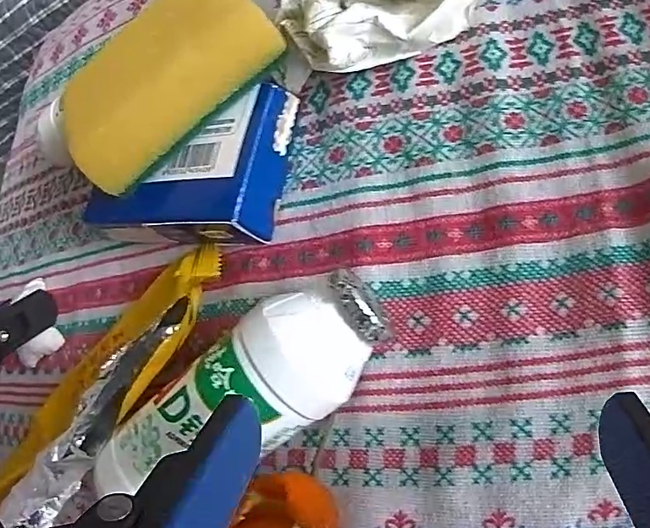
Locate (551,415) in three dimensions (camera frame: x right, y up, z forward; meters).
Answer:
(0.062, -0.043, 0.131)

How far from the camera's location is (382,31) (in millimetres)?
172

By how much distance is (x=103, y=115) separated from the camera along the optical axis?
0.573ft

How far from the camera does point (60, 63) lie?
1.052ft

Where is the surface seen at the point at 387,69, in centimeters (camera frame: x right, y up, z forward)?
(2.2, 7.6, 19.5)

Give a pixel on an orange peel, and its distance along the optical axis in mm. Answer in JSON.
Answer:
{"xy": [277, 515], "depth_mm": 143}

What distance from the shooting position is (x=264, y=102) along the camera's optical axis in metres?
0.185

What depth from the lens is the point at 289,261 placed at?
187 mm

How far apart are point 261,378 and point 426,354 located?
0.051m

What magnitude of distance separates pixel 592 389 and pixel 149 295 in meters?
0.159

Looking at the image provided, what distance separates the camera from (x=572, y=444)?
4.97 inches

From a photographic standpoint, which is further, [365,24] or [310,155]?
[310,155]

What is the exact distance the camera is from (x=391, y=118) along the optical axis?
7.31 inches

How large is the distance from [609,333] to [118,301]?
0.196 meters

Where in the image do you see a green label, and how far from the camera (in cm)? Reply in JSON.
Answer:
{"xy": [260, 388], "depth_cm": 13.7}

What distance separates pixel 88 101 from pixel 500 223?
15.9 centimetres

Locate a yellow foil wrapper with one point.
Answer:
[107, 371]

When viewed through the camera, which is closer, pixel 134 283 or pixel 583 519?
pixel 583 519

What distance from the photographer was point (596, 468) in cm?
12.0

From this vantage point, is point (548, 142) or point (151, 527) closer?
point (151, 527)
